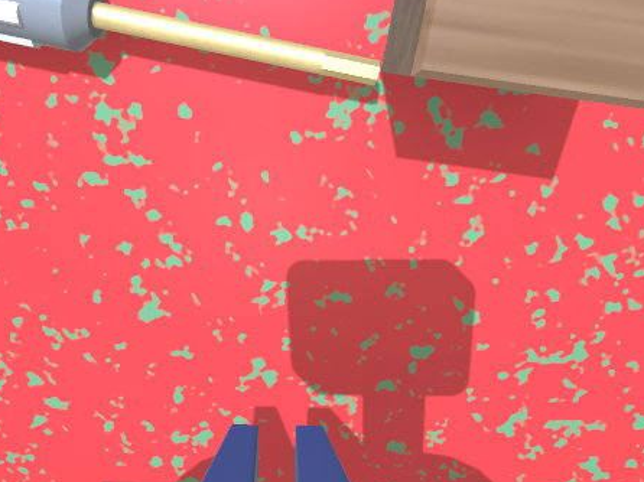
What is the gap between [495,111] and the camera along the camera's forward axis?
96mm

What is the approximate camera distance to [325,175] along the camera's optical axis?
0.327ft

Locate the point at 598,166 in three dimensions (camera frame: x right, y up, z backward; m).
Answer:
(0.054, 0.015, -0.101)

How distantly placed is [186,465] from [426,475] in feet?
0.203

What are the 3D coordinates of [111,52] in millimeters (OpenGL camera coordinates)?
(-41, 36, -90)

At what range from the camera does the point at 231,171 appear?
0.099 meters

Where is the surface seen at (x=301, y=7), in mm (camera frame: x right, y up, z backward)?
(-4, 43, -89)

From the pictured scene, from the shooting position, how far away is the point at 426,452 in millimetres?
125

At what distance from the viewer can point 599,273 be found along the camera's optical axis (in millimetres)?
109

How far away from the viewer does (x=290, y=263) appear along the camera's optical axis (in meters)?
0.106

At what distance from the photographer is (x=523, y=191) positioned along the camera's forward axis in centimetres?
10.2

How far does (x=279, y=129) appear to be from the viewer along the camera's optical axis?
0.096 meters

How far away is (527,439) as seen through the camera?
0.124 metres

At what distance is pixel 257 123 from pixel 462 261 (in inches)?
2.06
